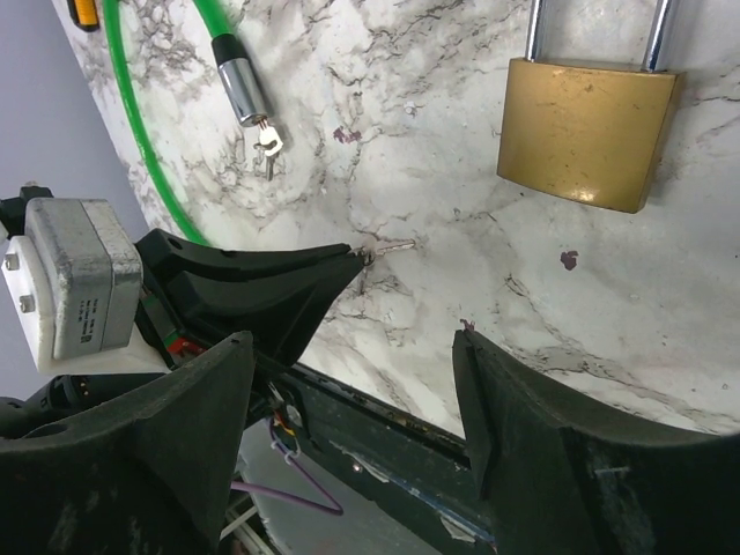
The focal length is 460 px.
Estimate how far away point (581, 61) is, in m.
0.159
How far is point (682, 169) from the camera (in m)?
0.150
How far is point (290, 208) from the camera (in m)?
0.350
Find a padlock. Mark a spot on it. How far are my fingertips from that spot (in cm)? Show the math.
Where the fingertips would meet: pixel (355, 340), depth: about 14.9 cm
Padlock: pixel (584, 130), depth: about 15.2 cm
Ahead = object depth - fingertip depth = 15.2 - 14.9 = 0.3 cm
Right of the fingertips: about 7.7 cm
Down from the fingertips: about -7.0 cm
Distance = sqrt(ahead^2 + right^2 + down^2) = sqrt(0.3^2 + 7.7^2 + (-7.0)^2) = 10.4 cm
